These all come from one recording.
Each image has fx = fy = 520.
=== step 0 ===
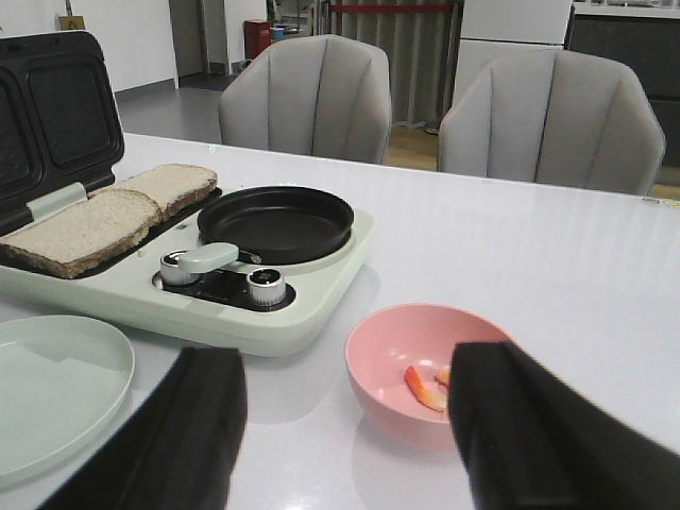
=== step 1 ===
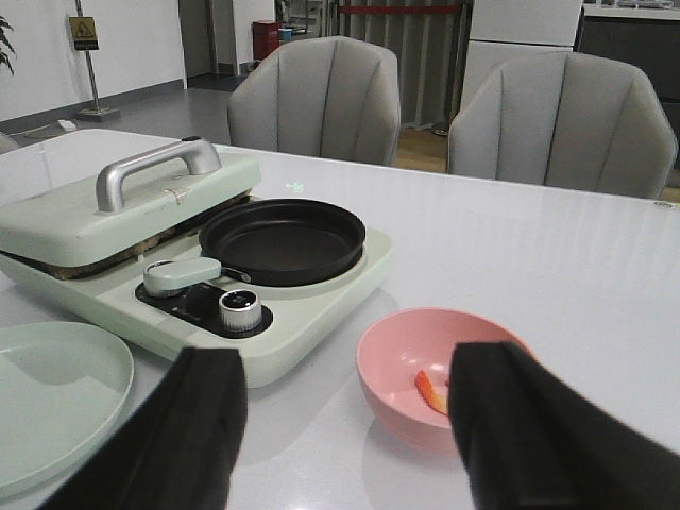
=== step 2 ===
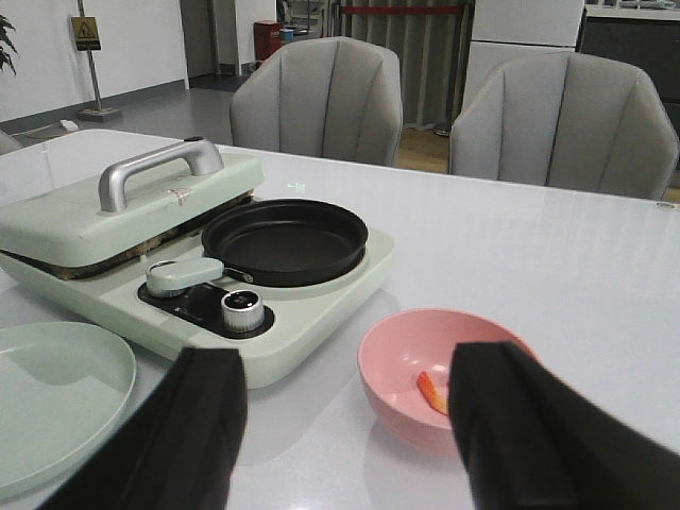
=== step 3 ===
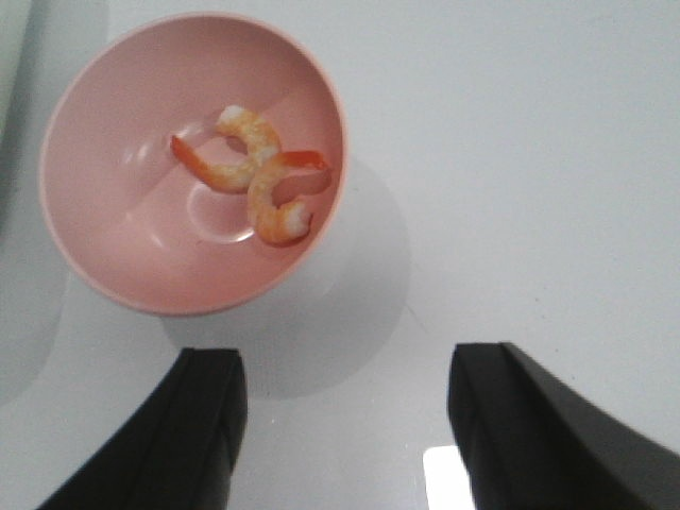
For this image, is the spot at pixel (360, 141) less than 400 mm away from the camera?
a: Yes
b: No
a: Yes
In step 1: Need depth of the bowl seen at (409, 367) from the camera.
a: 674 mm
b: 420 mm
b: 420 mm
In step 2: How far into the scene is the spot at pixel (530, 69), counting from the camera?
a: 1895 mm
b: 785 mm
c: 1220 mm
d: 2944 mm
c: 1220 mm
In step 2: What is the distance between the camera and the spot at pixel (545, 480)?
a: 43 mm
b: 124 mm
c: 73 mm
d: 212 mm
c: 73 mm
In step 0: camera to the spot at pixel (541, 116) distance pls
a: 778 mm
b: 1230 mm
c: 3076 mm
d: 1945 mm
b: 1230 mm
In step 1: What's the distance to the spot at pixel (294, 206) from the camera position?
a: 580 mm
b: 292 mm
a: 580 mm
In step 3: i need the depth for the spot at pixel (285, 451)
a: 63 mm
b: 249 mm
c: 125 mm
b: 249 mm
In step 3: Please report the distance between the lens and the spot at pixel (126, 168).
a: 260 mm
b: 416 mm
a: 260 mm
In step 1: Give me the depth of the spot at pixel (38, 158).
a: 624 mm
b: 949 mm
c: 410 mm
b: 949 mm
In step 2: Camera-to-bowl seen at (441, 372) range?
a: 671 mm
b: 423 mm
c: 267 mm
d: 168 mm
b: 423 mm
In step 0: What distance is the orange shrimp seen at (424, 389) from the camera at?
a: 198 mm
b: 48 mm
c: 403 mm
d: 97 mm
c: 403 mm
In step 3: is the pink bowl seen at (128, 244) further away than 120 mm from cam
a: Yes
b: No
a: Yes
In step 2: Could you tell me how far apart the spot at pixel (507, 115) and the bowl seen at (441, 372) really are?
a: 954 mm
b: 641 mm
a: 954 mm
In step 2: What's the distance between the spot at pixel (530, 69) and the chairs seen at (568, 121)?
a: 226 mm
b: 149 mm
b: 149 mm
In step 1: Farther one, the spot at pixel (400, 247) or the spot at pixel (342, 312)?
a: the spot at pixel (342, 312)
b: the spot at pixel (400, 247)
b: the spot at pixel (400, 247)
